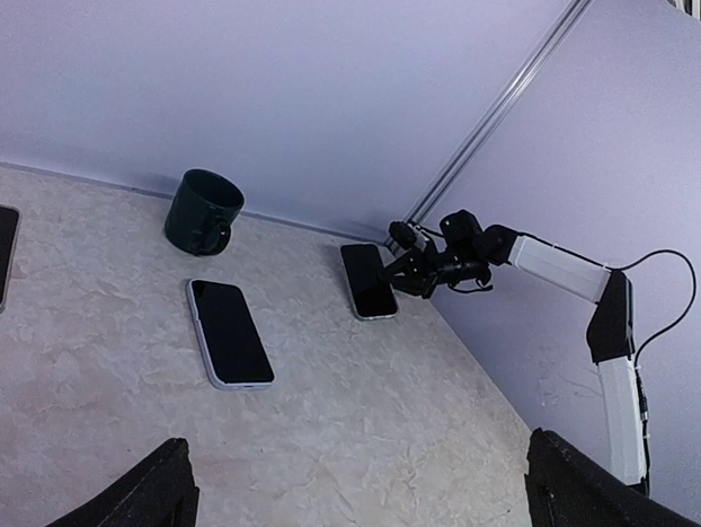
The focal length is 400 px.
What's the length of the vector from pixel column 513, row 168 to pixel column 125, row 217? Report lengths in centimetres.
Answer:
~78.0 cm
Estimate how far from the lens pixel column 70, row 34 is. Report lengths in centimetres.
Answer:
~34.8 cm
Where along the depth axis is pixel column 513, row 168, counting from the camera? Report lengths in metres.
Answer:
~0.840 m
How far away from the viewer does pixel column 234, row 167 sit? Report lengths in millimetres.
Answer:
~636 mm
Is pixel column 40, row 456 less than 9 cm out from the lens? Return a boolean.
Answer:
false
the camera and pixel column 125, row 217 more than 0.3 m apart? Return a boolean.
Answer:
true
